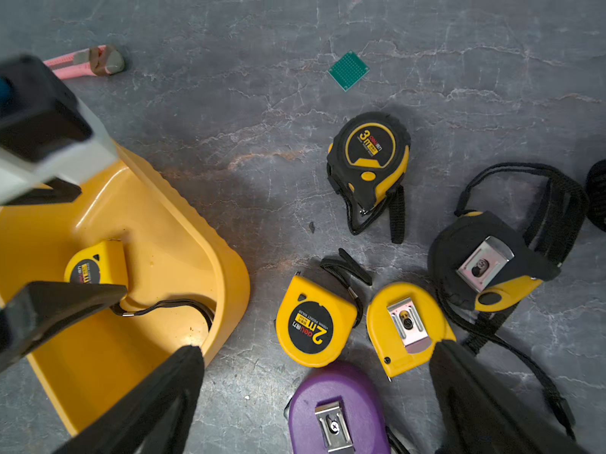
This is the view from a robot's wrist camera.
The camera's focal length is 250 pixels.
Query: Need the farther of the purple tape seen at (336, 408) and the green board seen at (348, 71) from the camera. Answer in a sentence.
Result: The more distant is the green board.
Query: The yellow clip-up tape seen at (407, 325) vs the pink knife seen at (83, 59): is the first one nearer the camera?
Result: Yep.
Query: Are the camera and point (325, 54) less than 400 mm apart?
Result: Yep.
Query: what is distance of the bigger black tape seen at (485, 266) to the camera
Report lengths in mm. Tell me briefly.
Result: 165 mm from the camera.
Query: What's the z-distance of point (55, 173) from the camera, in mm? Answer in a sentence.
Result: It's 149 mm away.
Query: point (313, 166) vs point (384, 330), which is further away
Answer in a sentence.
Result: Point (313, 166) lies farther out.
